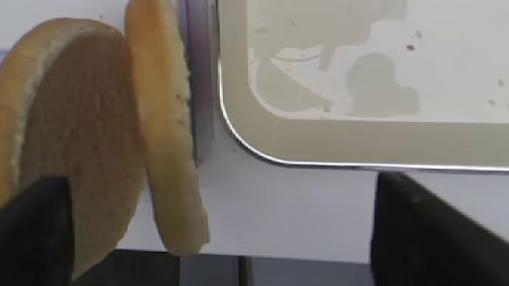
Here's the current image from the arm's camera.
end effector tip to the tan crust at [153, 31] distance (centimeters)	6.8
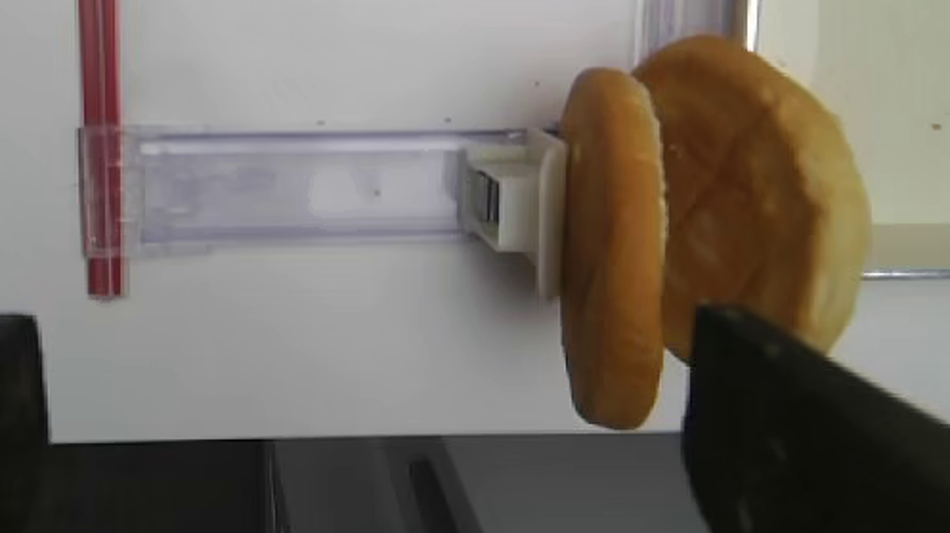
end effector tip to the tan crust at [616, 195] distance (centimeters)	9.8
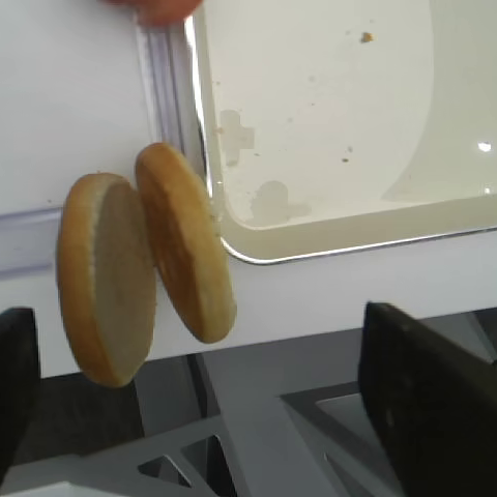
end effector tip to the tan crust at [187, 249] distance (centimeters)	6.7
